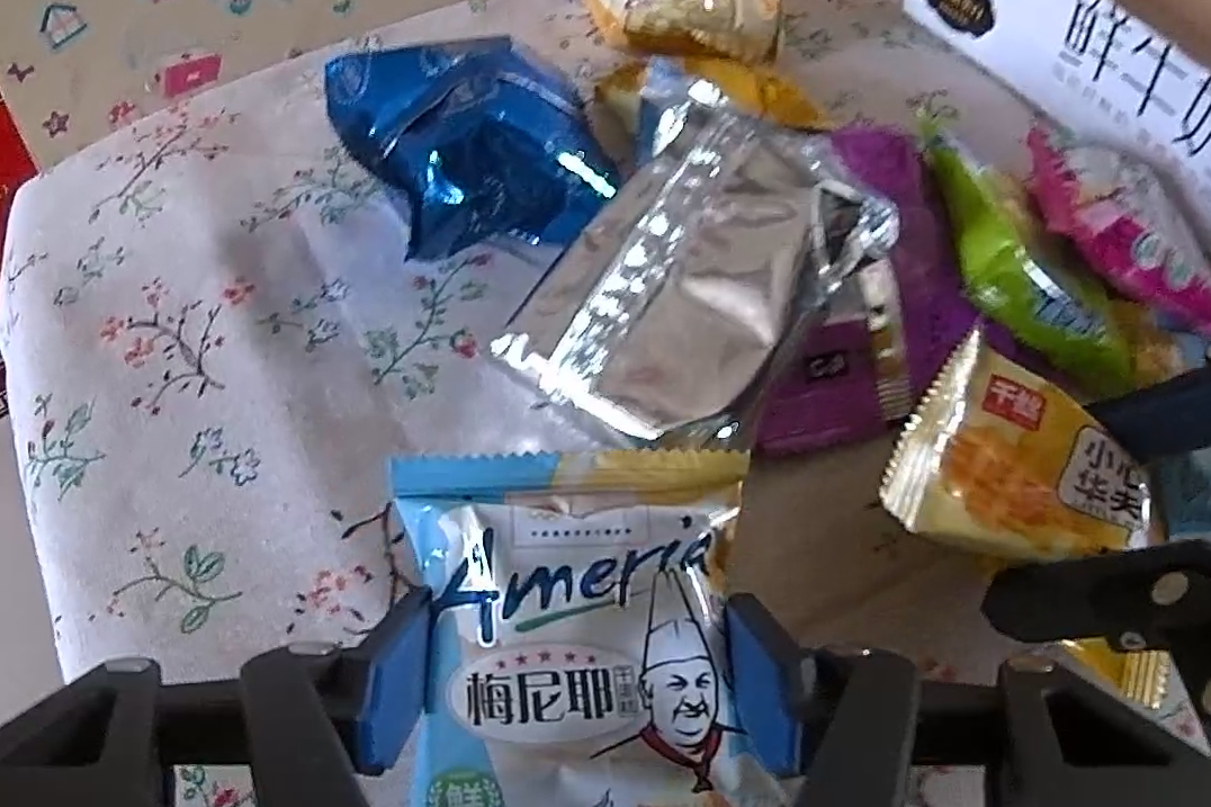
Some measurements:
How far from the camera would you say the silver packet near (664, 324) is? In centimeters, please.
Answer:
17.9 centimeters from the camera.
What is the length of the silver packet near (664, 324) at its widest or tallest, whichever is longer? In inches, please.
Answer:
My estimate is 3.2 inches.
